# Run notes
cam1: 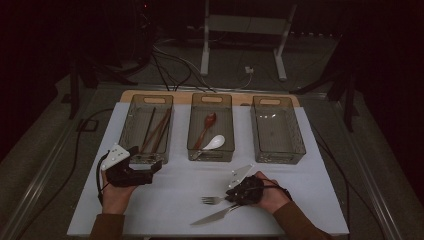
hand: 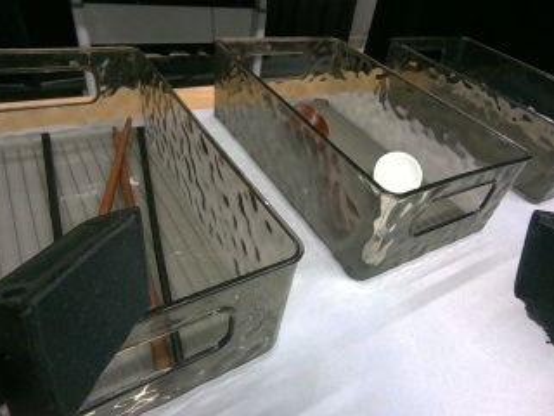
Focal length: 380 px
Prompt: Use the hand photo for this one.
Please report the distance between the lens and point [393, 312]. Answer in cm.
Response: 23.9

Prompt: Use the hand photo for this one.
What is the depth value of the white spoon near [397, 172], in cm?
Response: 33.3

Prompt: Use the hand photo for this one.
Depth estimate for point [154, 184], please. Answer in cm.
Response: 30.3

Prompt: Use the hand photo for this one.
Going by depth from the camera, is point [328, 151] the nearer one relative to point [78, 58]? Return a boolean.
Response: True

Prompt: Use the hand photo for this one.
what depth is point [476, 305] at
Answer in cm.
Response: 25.3

